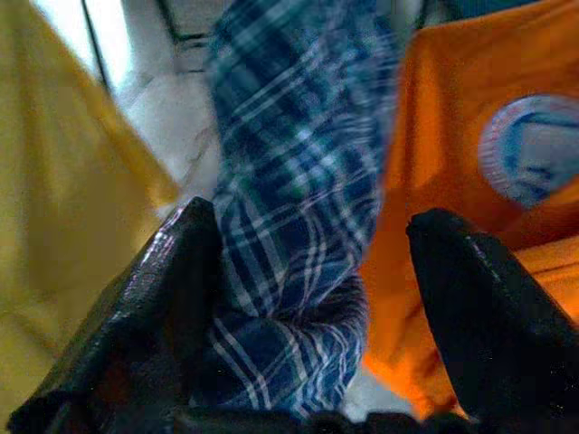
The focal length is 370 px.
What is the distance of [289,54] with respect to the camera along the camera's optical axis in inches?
3.51

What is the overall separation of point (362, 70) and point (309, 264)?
58mm

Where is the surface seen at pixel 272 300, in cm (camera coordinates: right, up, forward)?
(-0.4, -2.1, 8.6)

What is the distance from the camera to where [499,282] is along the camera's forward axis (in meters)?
0.067

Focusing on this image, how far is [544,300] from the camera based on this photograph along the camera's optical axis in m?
0.064

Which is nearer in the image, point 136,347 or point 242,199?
point 136,347

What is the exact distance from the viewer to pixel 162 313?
0.061 m

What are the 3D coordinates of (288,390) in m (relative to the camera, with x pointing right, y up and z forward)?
(0.000, -0.040, 0.083)

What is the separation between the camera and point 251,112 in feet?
0.297

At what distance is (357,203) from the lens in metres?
0.103

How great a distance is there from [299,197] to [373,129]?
0.035 metres

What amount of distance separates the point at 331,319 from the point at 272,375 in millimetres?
24

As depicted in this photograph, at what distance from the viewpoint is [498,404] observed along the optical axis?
0.217 feet

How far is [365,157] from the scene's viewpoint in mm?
104

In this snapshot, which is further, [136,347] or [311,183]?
[311,183]

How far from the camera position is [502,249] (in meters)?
0.075

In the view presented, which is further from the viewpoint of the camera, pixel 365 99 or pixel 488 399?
pixel 365 99

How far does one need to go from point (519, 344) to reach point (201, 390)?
0.061m

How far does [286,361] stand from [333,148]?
0.053m

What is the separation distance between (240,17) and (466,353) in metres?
0.090

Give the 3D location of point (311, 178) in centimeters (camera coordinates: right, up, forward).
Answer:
(0.6, 0.8, 9.2)
